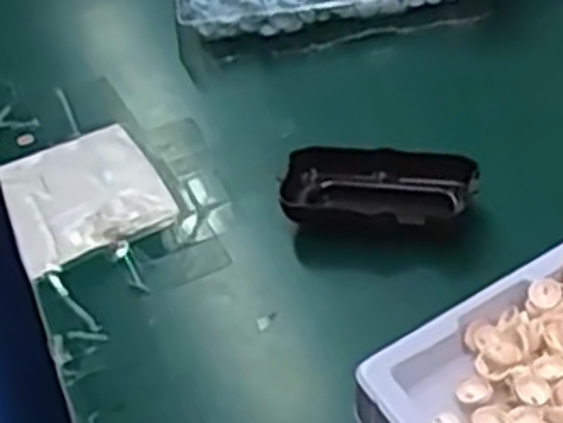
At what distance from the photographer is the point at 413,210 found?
0.536 m

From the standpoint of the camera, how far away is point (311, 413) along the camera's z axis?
0.476 metres

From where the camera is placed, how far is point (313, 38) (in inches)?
27.54

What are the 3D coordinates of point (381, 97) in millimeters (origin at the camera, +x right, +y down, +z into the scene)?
(68, -78, 672)

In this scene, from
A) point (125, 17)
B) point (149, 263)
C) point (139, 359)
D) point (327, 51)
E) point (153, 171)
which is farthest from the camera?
point (125, 17)

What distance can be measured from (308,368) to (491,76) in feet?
0.956

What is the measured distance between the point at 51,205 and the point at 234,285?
0.140 metres

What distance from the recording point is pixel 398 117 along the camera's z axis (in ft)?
2.213

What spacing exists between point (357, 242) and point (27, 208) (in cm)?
20.6

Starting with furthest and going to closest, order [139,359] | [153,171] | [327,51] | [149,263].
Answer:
[327,51], [153,171], [149,263], [139,359]

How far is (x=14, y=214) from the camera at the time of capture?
0.621m

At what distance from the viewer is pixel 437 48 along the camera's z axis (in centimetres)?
68.8

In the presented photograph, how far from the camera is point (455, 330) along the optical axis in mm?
458

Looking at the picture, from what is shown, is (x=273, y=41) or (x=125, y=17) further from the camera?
(x=125, y=17)

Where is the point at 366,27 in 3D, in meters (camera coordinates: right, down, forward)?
(0.060, -0.130, 0.696)

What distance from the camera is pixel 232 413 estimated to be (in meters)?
0.482

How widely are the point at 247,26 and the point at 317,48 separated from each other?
5.0 centimetres

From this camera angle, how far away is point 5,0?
0.918 meters

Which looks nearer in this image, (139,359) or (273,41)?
(139,359)

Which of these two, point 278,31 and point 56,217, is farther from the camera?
point 278,31

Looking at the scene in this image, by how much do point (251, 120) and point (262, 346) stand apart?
22.1cm

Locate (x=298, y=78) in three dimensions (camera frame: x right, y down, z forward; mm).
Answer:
(12, -92, 688)

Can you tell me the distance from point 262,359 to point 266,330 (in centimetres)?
1.8
